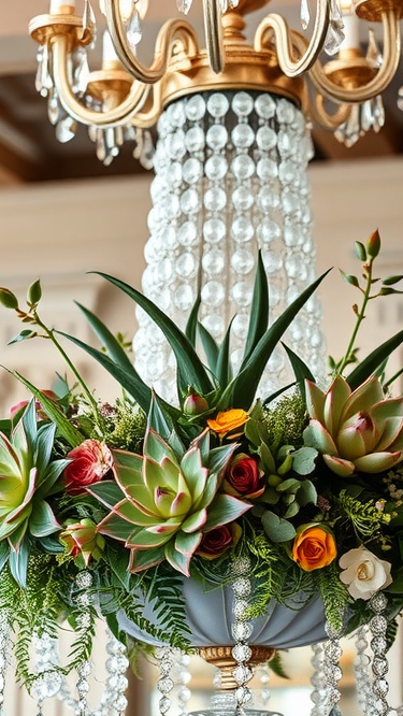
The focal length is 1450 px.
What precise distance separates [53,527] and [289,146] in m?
0.58

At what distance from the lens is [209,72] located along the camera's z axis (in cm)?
172

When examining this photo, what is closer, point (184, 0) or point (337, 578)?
point (337, 578)

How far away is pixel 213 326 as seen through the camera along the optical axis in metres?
1.68

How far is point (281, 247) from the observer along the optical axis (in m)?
1.70

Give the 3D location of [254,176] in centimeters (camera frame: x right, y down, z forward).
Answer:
(6, -21, 172)

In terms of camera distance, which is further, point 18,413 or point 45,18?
point 45,18

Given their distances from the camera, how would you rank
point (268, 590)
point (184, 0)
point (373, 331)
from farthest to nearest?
point (373, 331) → point (184, 0) → point (268, 590)

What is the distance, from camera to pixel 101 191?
15.4 feet

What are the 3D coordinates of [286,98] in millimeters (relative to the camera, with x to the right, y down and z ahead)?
(102, -312, 1747)

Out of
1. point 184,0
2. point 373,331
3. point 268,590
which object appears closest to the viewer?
point 268,590

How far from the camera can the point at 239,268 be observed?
169 cm

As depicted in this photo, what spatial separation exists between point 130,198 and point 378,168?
0.81m

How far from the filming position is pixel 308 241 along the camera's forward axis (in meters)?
1.74

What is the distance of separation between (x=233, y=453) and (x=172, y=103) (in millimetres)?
556

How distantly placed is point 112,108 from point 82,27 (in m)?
0.20

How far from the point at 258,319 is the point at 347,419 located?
0.17m

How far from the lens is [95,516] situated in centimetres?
141

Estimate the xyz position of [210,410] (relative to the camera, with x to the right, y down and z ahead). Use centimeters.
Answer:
(1, 5, 141)

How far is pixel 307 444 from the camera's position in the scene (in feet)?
4.60

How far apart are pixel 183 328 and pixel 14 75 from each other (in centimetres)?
285

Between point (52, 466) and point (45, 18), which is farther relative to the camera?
point (45, 18)

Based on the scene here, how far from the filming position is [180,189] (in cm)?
172
